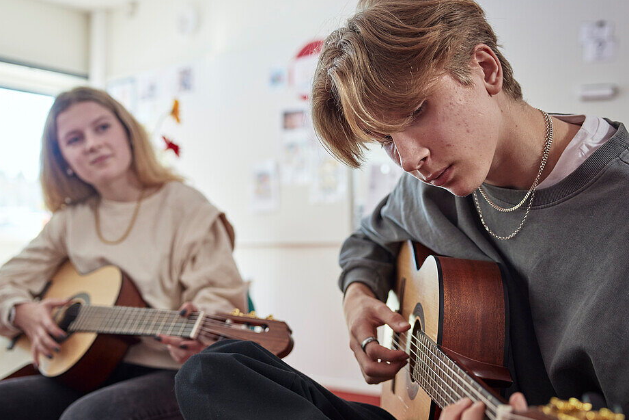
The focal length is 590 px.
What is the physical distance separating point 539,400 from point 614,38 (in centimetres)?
194

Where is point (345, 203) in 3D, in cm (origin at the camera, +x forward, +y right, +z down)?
(305, 16, -3)

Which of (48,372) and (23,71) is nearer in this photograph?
(48,372)

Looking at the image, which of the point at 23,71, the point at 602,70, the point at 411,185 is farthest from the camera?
the point at 23,71

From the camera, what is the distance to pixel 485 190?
1021 mm

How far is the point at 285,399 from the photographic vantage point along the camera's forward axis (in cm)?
80

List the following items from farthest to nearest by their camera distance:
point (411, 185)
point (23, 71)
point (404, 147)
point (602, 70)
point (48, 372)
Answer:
point (23, 71) > point (602, 70) > point (48, 372) > point (411, 185) > point (404, 147)

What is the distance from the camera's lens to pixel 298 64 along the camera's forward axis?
10.6 feet

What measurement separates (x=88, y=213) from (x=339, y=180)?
5.14 feet

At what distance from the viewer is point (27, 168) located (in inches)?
154

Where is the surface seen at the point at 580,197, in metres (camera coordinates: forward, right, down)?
(0.84, 0.38, -0.02)

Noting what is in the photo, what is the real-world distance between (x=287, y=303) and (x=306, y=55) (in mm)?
1360

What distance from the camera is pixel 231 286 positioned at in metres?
1.50

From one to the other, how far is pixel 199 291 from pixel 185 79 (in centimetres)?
255

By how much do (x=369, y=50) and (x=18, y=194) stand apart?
143 inches

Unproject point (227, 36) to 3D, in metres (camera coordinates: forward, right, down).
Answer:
(3.58, -0.53, -1.06)

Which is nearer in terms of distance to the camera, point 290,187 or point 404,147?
point 404,147

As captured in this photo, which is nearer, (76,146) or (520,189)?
(520,189)

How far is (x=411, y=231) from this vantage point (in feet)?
3.83

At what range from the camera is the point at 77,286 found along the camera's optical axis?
162 cm

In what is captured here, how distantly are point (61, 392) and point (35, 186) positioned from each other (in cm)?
286

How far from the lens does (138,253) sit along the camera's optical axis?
1569mm

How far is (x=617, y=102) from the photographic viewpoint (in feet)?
7.75
